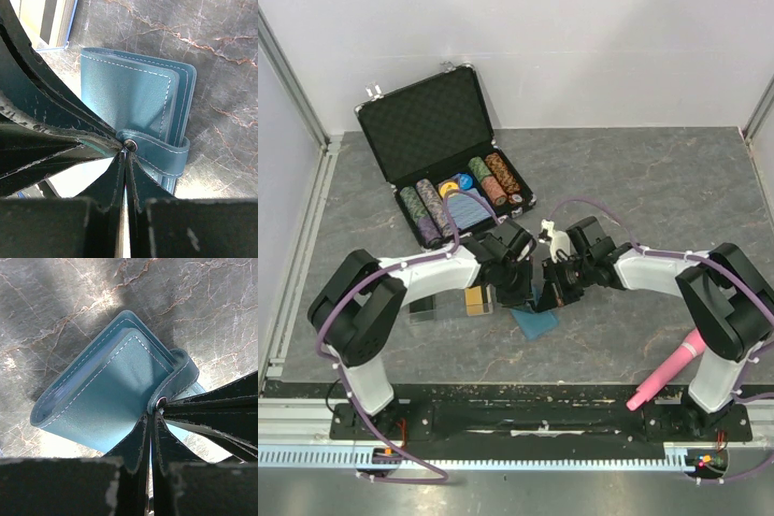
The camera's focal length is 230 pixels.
(1) is the spot at (140, 313) further away than 5.2 cm from cam
Solution: Yes
(2) checking depth order, the spot at (207, 343) or the spot at (120, 297) nearer the camera? Use a full sentence.
Solution: Measured from the camera, the closer of the spot at (207, 343) and the spot at (120, 297) is the spot at (120, 297).
(3) Tell me: the spot at (214, 287) or the spot at (73, 291), which is nearer the camera? Use a full sentence.
Solution: From the camera's viewpoint, the closer of the spot at (214, 287) and the spot at (73, 291) is the spot at (73, 291).
(4) What's the range from the camera to the metal snap at (160, 401)? Use a full sentence.
Solution: The metal snap at (160, 401) sits 13.9 cm from the camera.
(5) How far does the camera sit from the spot at (45, 433)? Use a full sentence.
Solution: The depth of the spot at (45, 433) is 15.0 cm.
